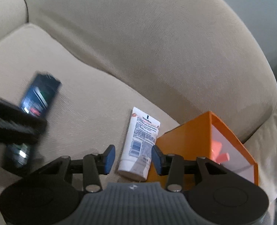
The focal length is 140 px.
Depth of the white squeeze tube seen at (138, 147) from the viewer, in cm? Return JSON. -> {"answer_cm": 17.1}
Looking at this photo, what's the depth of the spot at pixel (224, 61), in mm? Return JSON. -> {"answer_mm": 209}
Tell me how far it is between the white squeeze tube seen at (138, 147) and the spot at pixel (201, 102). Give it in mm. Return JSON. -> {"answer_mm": 164}
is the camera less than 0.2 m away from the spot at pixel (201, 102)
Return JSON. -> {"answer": false}
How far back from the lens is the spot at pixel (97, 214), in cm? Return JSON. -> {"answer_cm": 3.8}
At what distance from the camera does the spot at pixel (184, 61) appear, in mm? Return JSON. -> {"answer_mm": 223}
